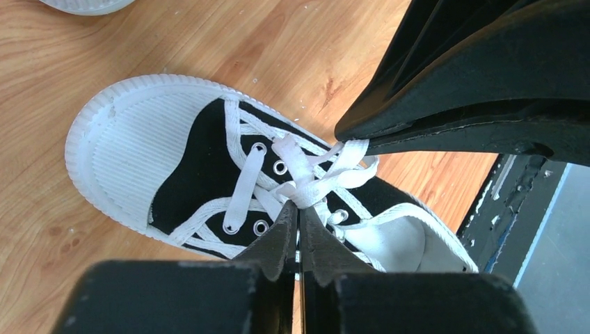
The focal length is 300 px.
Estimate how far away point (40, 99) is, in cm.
15.5
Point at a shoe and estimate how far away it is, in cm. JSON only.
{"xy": [189, 160], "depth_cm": 15.3}
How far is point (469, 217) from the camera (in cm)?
32.2
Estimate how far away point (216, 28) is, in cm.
19.2
